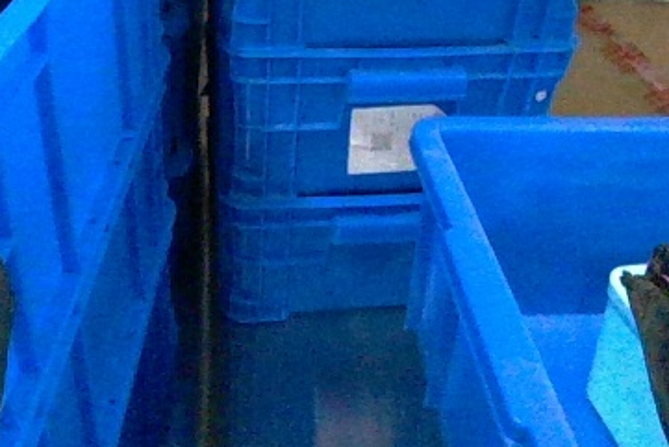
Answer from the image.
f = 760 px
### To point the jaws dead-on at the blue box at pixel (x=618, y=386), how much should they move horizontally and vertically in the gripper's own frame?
Right 211mm, down 307mm.

